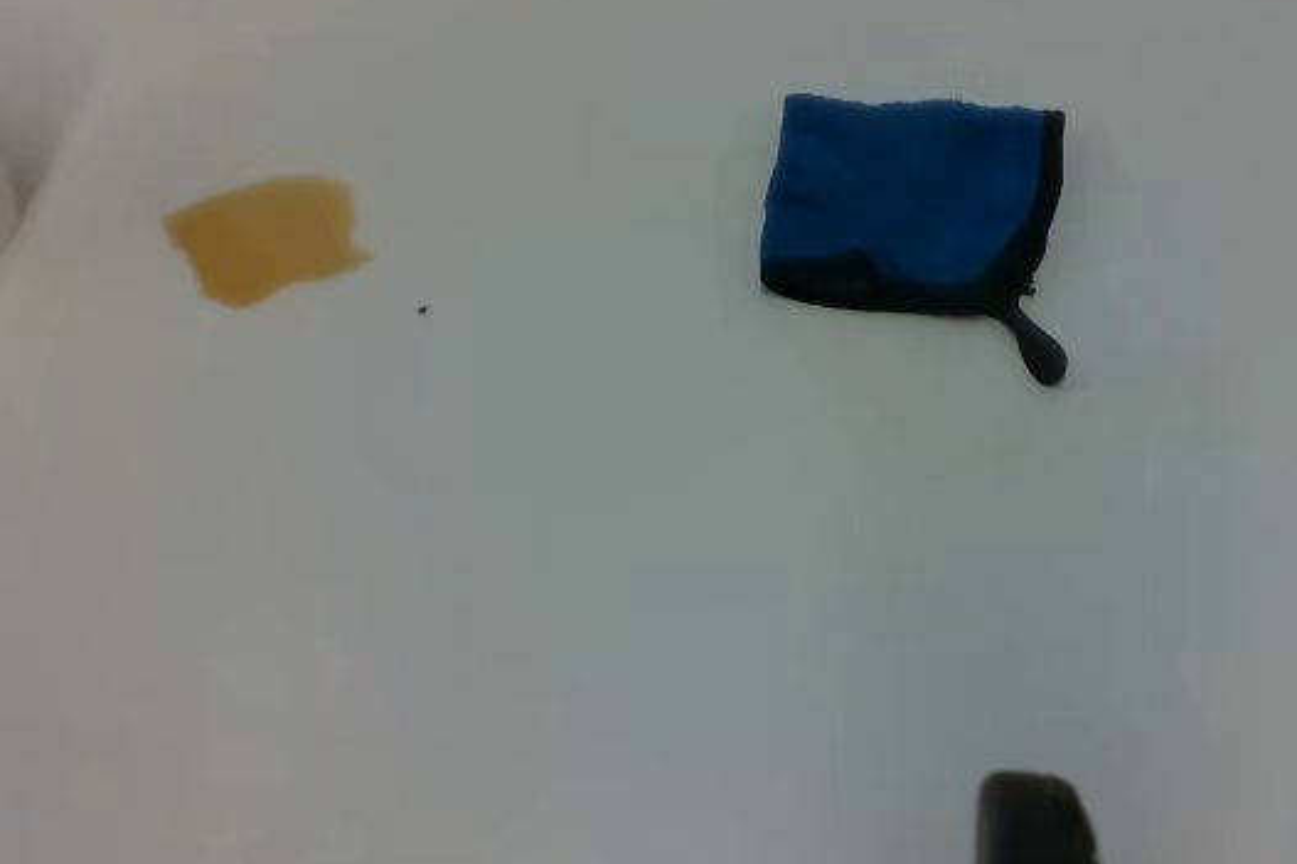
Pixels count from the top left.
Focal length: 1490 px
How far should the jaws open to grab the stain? 68mm
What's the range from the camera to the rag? 608mm
